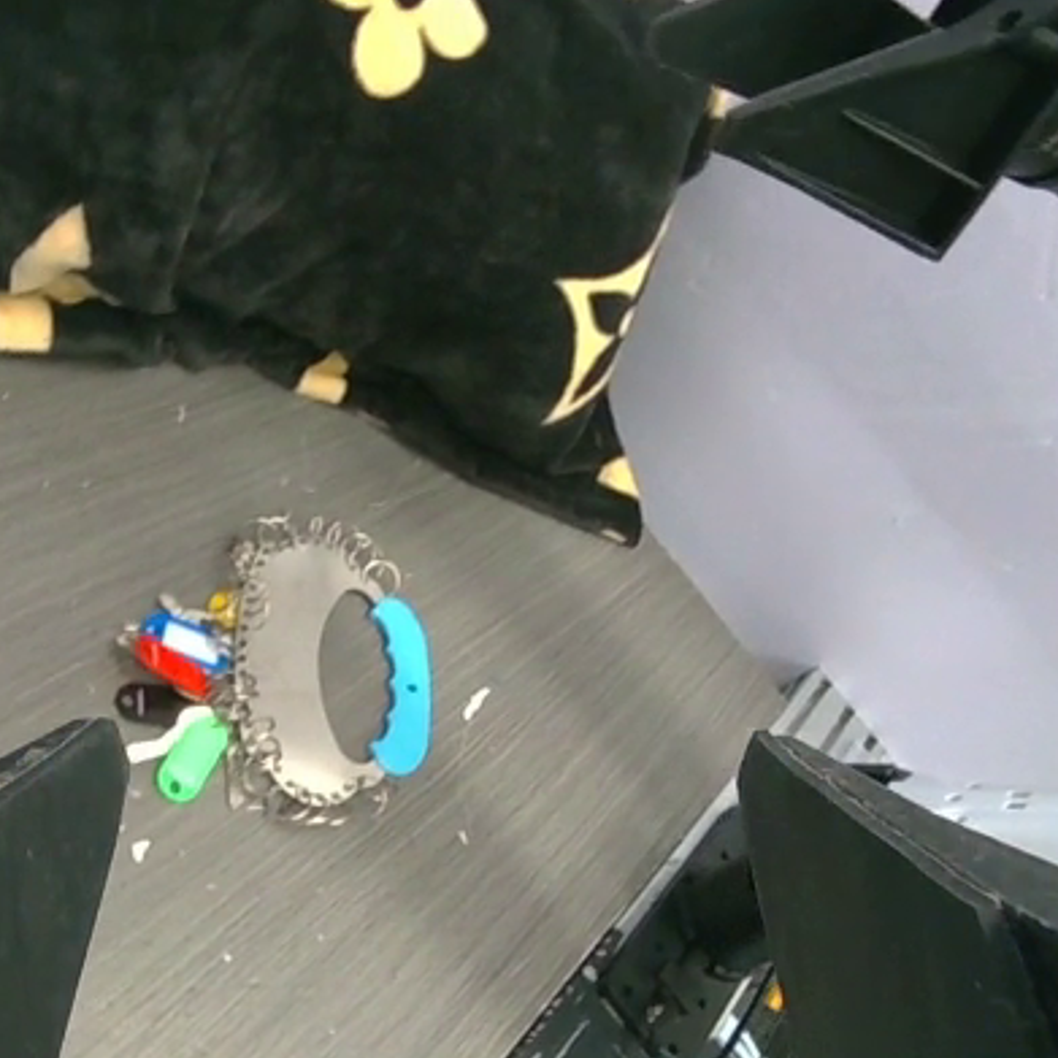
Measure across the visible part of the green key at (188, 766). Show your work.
True span ≈ 4.8 cm
Edge pixels: (169, 796), (221, 717)
Apparent span = √((221 - 169)² + (796 - 717)²) = 95 px
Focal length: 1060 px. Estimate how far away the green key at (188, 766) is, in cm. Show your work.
Distance = focal length · true span / apparent span = 1060 · 4.8 / 95 = 53.6 cm
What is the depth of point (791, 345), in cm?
79.7
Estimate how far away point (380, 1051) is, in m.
0.50
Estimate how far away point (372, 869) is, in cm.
54.8
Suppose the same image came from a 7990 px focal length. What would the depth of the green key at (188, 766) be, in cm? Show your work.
Distance = focal length · true span / apparent span = 7990 · 4.8 / 95 = 403.7 cm
